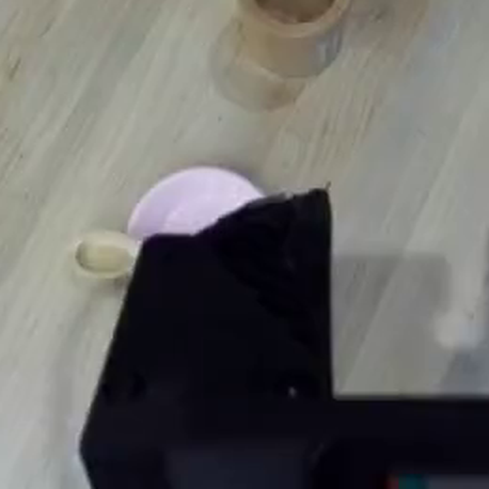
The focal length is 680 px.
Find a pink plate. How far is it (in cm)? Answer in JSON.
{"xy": [198, 194], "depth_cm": 36.2}
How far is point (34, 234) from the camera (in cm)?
36.0
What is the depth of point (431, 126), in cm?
38.7
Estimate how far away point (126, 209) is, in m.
0.37
